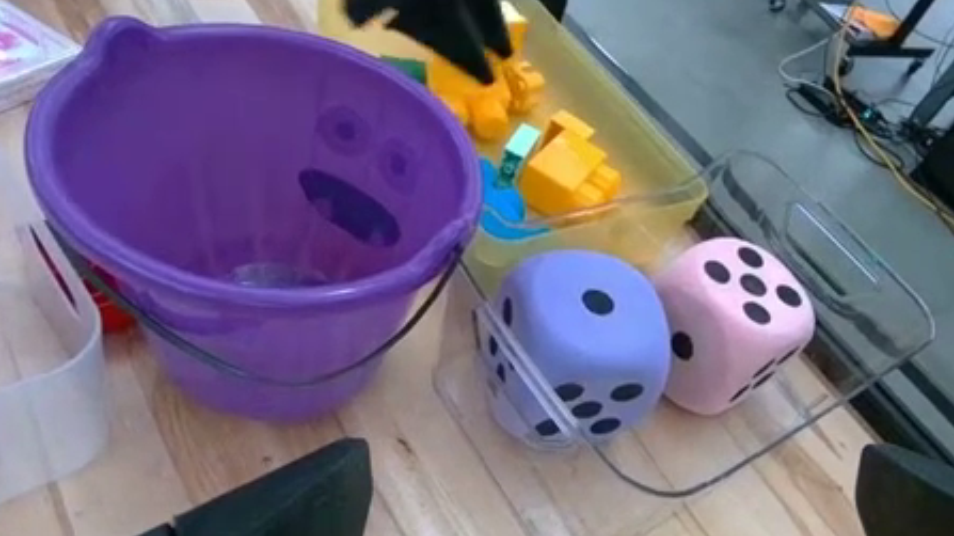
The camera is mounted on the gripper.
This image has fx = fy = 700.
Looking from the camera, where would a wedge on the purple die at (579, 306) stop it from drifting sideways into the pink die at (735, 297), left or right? right
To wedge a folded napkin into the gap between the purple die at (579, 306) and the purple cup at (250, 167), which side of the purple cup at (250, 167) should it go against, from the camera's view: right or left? right
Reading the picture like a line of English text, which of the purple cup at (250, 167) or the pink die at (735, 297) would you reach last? the pink die
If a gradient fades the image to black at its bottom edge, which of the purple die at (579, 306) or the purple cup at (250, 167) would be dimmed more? the purple die
